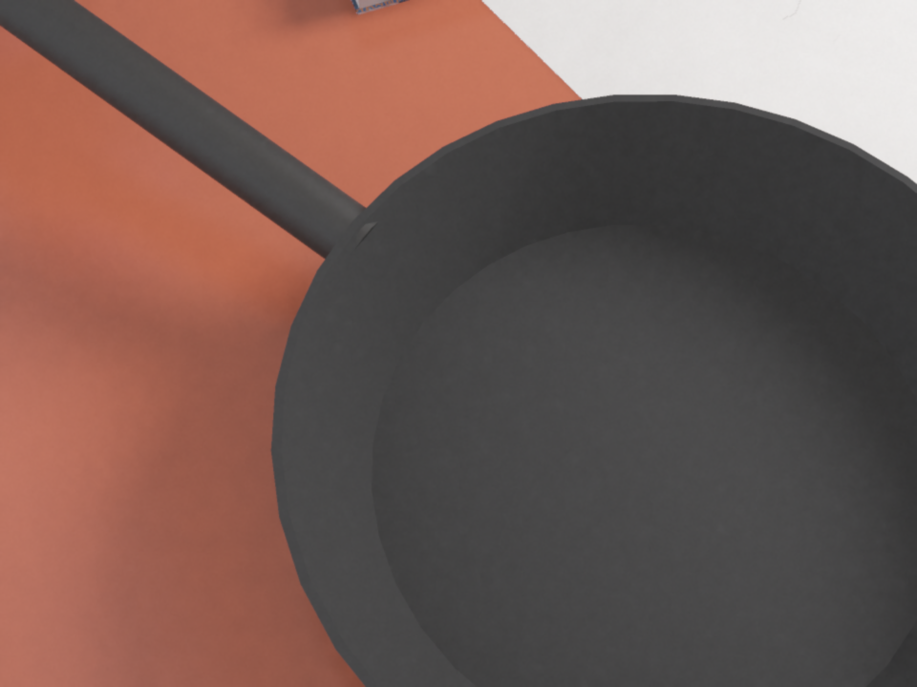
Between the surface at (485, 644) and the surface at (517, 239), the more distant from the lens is the surface at (517, 239).
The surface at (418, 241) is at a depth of sixteen inches.
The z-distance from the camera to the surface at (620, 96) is sixteen inches.
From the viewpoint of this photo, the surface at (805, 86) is nineteen inches away.
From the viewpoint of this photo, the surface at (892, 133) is eighteen inches away.
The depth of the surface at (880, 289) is sixteen inches.
